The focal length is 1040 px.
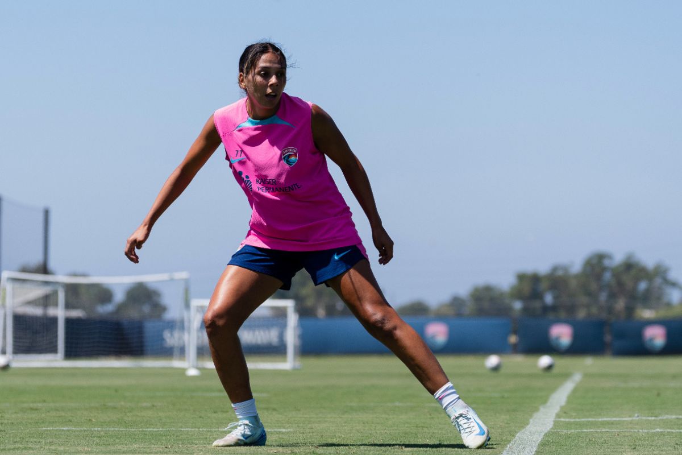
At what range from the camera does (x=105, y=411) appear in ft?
27.7

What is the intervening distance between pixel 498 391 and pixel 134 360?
20.9 metres

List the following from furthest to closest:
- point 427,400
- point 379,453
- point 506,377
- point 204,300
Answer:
point 204,300, point 506,377, point 427,400, point 379,453

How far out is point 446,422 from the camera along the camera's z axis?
7.33 metres

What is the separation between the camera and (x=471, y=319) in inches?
1697

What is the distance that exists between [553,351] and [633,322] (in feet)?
11.5

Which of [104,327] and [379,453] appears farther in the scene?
[104,327]

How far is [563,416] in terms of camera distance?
25.6 feet

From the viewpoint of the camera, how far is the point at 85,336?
1185 inches

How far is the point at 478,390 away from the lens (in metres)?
12.8

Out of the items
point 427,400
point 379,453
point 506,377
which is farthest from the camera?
point 506,377

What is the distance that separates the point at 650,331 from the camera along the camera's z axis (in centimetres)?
4272

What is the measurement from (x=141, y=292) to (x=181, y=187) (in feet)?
111

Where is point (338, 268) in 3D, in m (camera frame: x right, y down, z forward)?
(-0.01, 0.22, 5.43)

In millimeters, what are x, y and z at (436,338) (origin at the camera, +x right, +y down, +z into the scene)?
(3955, 4593, 43156)

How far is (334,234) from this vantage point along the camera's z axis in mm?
5441

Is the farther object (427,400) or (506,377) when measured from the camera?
(506,377)

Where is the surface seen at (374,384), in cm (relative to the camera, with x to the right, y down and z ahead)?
(49, 227, 1509)

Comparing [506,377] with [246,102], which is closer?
[246,102]

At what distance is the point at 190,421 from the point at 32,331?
2414 centimetres

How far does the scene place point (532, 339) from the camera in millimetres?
42469

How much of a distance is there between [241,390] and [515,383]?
1043cm

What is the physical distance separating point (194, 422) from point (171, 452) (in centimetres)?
235
